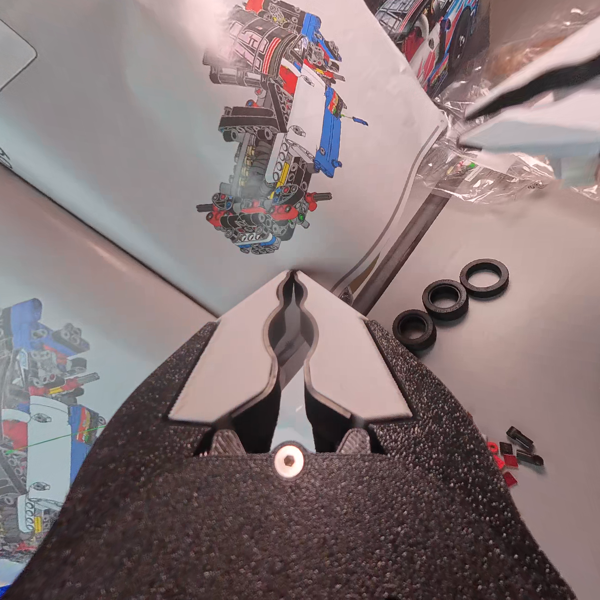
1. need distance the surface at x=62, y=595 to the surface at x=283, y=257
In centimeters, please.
I'd say 12.8 centimeters.
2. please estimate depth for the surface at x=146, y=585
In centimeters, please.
That's 3.7 centimeters.
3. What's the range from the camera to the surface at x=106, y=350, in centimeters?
The camera is 11.2 centimeters from the surface at x=106, y=350.
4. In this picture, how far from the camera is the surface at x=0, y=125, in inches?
The camera is 3.8 inches from the surface at x=0, y=125.
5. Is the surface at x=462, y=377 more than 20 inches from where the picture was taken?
No
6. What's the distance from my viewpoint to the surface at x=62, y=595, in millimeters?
Looks like 37 millimeters.
